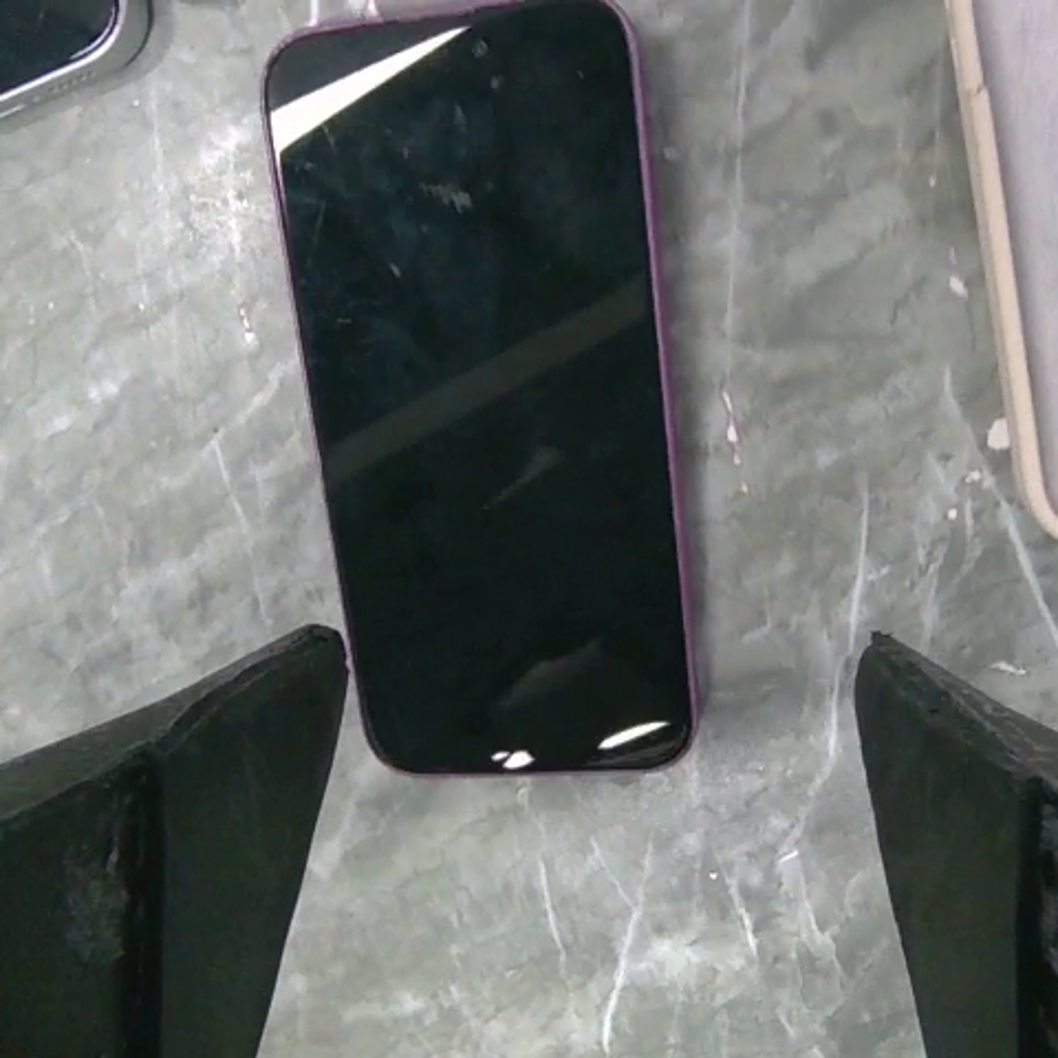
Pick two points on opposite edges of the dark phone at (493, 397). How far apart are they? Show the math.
Actual size ≈ 6.9 cm
Edges: (316, 422), (663, 374)
Apparent size = sqrt((663 - 316)^2 + (422 - 374)^2) = 350 px
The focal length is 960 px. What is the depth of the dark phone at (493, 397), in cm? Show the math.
Depth = focal length * actual size / apparent size = 960 * 6.9 / 350 = 18.9 cm
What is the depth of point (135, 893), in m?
0.087
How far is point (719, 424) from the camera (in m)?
0.185
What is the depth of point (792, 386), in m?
0.182
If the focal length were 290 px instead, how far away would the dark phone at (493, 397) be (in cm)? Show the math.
Depth = focal length * actual size / apparent size = 290 * 6.9 / 350 = 5.7 cm
